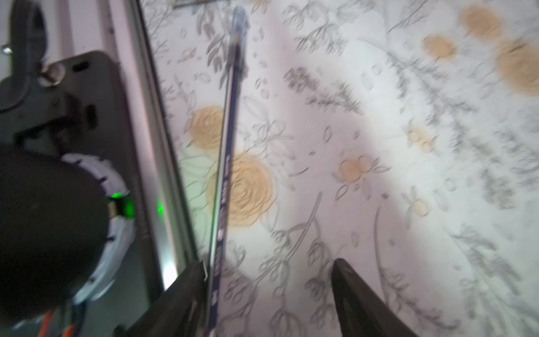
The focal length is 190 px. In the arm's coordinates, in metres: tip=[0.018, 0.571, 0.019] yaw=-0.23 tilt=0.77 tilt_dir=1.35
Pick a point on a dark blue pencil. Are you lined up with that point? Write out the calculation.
Dark blue pencil: at (225, 163)
Spot straight below the gripper: (267, 271)
Gap right in the image: about -0.025 m
Gap up in the image: about 0.054 m
Image right, in the arm's axes = (cos(yaw), sin(yaw)) = (cos(-0.23), sin(-0.23)) = (0.974, -0.228)
Image up, in the arm's axes = (-sin(yaw), cos(yaw)) = (0.228, 0.974)
Move = gap right * image right + gap up * image up = -0.025 * (0.974, -0.228) + 0.054 * (0.228, 0.974) = (-0.012, 0.058) m
Target = tip + move = (0.018, 0.571) + (-0.012, 0.058) = (0.006, 0.629) m
Length of the move = sqrt((-0.012)^2 + 0.058^2) = 0.059 m
Lined up (within 0.02 m)? 0.059 >= 0.02, so no
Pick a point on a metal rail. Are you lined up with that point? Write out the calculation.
Metal rail: at (157, 163)
Spot straight below the gripper: (267, 271)
Gap right in the image: about -0.066 m
Gap up in the image: about 0.054 m
Image right, in the arm's axes = (cos(yaw), sin(yaw)) = (cos(-0.23), sin(-0.23)) = (0.974, -0.228)
Image up, in the arm's axes = (-sin(yaw), cos(yaw)) = (0.228, 0.974)
Move = gap right * image right + gap up * image up = -0.066 * (0.974, -0.228) + 0.054 * (0.228, 0.974) = (-0.052, 0.068) m
Target = tip + move = (0.018, 0.571) + (-0.052, 0.068) = (-0.034, 0.639) m
Length of the move = sqrt((-0.052)^2 + 0.068^2) = 0.086 m
Lined up (within 0.02 m)? 0.086 >= 0.02, so no
